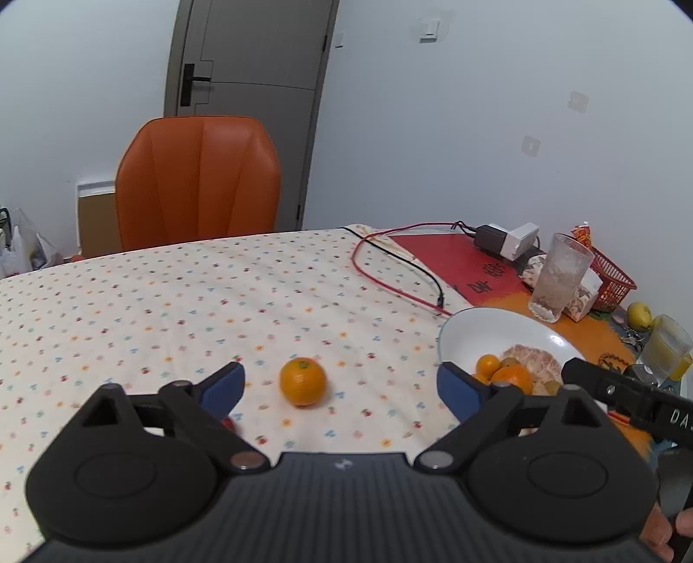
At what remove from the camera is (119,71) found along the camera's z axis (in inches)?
41.24

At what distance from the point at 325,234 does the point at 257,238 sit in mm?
121

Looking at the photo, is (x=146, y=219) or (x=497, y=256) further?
(x=146, y=219)

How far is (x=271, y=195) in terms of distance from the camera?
0.864 meters

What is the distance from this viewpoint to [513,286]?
528mm

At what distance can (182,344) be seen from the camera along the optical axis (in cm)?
28.5

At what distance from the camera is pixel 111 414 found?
0.075 metres

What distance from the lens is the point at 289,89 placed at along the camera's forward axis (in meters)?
1.583

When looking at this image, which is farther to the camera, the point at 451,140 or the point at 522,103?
the point at 451,140

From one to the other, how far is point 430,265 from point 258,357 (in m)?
0.343

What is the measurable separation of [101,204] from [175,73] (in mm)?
775

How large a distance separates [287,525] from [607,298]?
71.5cm

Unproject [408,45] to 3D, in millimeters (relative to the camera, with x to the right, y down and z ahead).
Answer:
(271, -1003, 1027)

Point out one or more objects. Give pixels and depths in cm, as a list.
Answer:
- white bowl [484, 323]: 35.0 cm
- small orange [302, 381]: 24.2 cm
- charger [502, 238]: 58.3 cm
- orange chair [199, 182]: 85.6 cm

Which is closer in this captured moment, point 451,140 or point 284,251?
point 284,251

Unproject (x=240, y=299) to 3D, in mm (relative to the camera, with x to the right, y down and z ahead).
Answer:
(-118, 11, 358)

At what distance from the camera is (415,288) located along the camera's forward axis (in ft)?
1.473

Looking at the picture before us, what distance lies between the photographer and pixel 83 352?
240 mm
